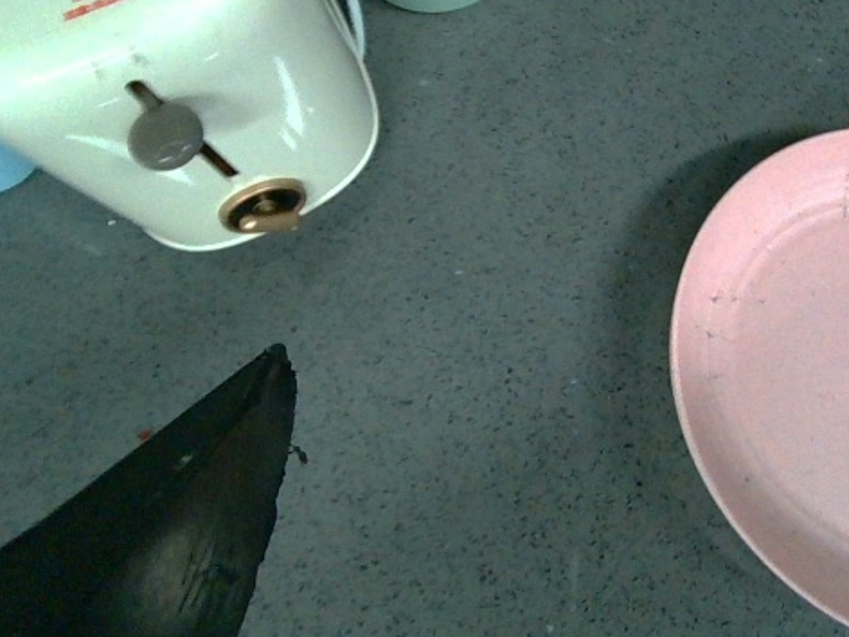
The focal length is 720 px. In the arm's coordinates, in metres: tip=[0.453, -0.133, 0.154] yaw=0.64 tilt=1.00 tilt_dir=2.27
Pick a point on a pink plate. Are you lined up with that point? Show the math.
Pink plate: pixel (846, 301)
Where the gripper would land if lowered straight down: (574, 516)
Gap right in the image ~ 0.132 m
Gap up in the image ~ 0.096 m
Image right, in the arm's axes = (cos(yaw), sin(yaw)) = (cos(0.64), sin(0.64)) = (0.802, 0.597)
Image up, in the arm's axes = (-sin(yaw), cos(yaw)) = (-0.597, 0.802)
Move = gap right * image right + gap up * image up = 0.132 * (0.802, 0.597) + 0.096 * (-0.597, 0.802) = (0.049, 0.156) m
Goal = tip + move = (0.453, -0.133) + (0.049, 0.156) = (0.502, 0.023) m
Distance to move = sqrt(0.049**2 + 0.156**2) = 0.164 m
Lined up (within 0.02 m)? 0.164 >= 0.02, so no
